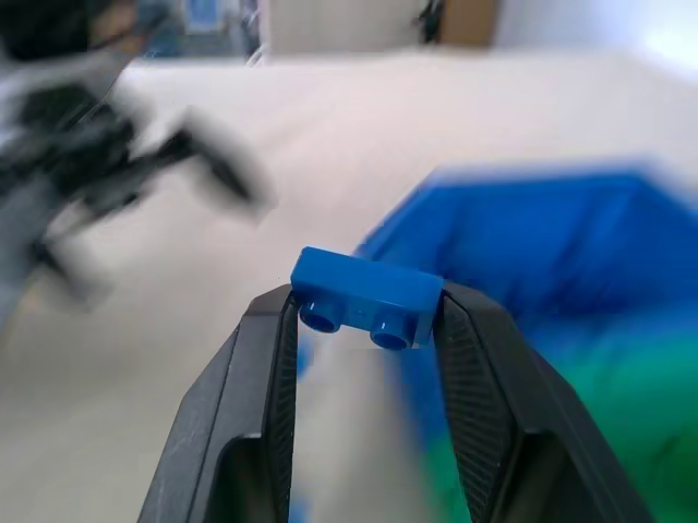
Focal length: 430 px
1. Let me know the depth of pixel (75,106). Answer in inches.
around 7.2 in
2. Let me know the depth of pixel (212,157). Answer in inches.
around 8.5 in
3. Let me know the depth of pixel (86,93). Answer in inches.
around 7.4 in
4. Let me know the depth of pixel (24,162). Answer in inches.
around 6.7 in
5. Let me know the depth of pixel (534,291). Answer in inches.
around 10.3 in
